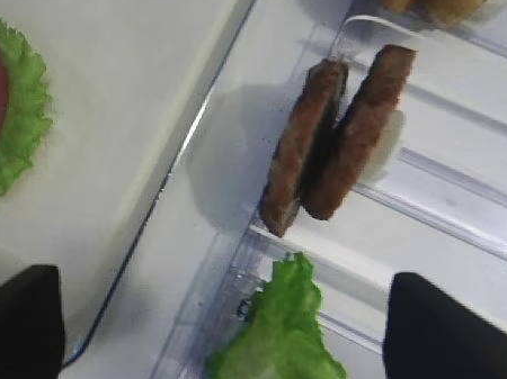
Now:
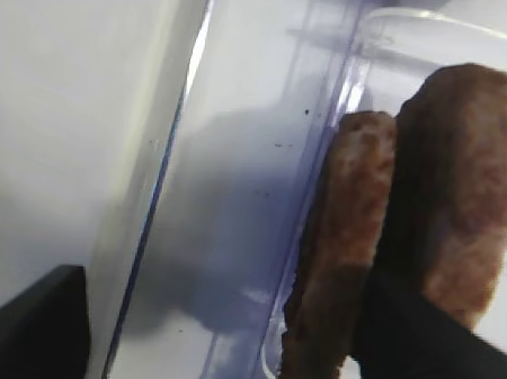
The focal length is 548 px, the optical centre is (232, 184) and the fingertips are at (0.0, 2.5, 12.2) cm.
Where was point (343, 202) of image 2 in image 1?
[310, 85]
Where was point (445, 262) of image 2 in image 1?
[358, 118]
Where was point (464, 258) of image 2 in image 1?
[369, 114]
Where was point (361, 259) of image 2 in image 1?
[314, 113]
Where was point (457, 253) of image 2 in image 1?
[366, 112]
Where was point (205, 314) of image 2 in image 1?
[213, 216]
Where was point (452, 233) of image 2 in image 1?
[364, 104]
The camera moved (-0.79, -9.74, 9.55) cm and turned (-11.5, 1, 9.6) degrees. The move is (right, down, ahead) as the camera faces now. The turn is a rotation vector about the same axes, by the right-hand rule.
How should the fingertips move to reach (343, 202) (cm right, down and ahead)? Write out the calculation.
Same point in image 1: (310, 85)
Lens distortion: small
Without the rotation = (310, 85) rotated by (11.5, -1, -9.6) degrees = (277, -46)
Shift in y = -46 - 202 = -248 px
Pixels from centre = -46 - 184 = -230 px
Depth = (focal length * move down - pixels from centre * move ahead) / shift = (548 * (-9.74) - (-230) * 9.55) / (-248) = (-5337.52 - (-2196.5)) / (-248) = -3141.02 / (-248) = 12.7 cm
Right of the camera = (x - centre x) * depth / focal length = (343 - 232) * 12.7 / 548 = 2.6 cm
Down from the camera = (y - centre y) * depth / focal length = (202 - 184) * 12.7 / 548 = 0.4 cm
Offset = (right, down, depth) - fingertips = (2.6, 0.4, 12.7) - (0.0, 2.5, 12.2) = (2.6, -2.1, 0.5) cm
If I closed now, would that point be between the fingertips? no
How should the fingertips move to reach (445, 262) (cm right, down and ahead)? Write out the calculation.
Same point in image 1: (358, 118)
Lens distortion: small
Without the rotation = (358, 118) rotated by (11.5, -1, -9.6) degrees = (331, -18)
Shift in y = -18 - 262 = -280 px
Pixels from centre = -18 - 184 = -202 px
Depth = (focal length * move down - pixels from centre * move ahead) / shift = (548 * (-9.74) - (-202) * 9.55) / (-280) = (-5337.52 - (-1929.1)) / (-280) = -3408.42 / (-280) = 12.2 cm
Right of the camera = (x - centre x) * depth / focal length = (445 - 232) * 12.2 / 548 = 4.7 cm
Down from the camera = (y - centre y) * depth / focal length = (262 - 184) * 12.2 / 548 = 1.7 cm
Offset = (right, down, depth) - fingertips = (4.7, 1.7, 12.2) - (0.0, 2.5, 12.2) = (4.7, -0.8, 0.0) cm
If I closed now, would that point be between the fingertips? maybe
